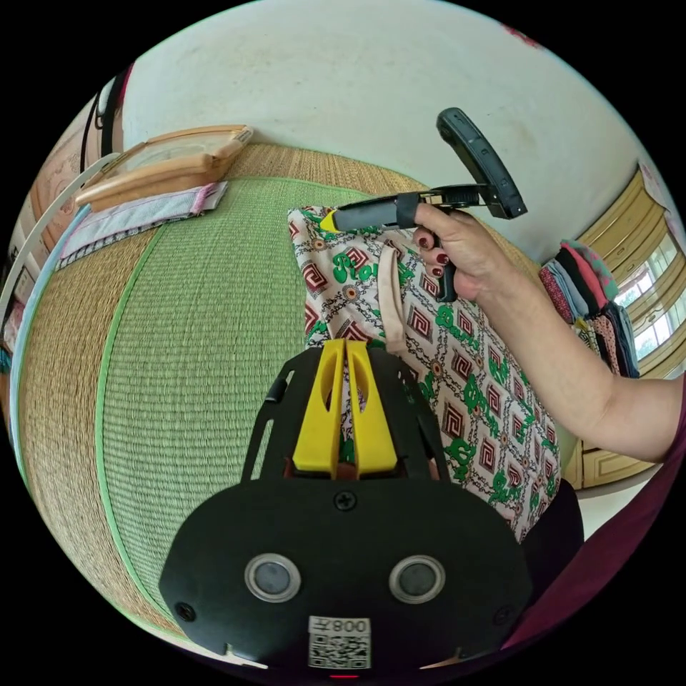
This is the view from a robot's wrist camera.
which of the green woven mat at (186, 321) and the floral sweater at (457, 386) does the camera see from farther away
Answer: The floral sweater is further.
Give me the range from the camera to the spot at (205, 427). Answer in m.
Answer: 0.142 metres.
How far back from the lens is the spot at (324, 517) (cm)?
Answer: The camera is 4.3 centimetres from the spot at (324, 517).
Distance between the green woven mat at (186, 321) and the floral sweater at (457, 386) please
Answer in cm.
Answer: Somewhere around 34.0 centimetres.
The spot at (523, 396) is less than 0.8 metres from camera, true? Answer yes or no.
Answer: Yes.
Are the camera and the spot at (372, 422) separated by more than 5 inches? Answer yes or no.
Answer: No.
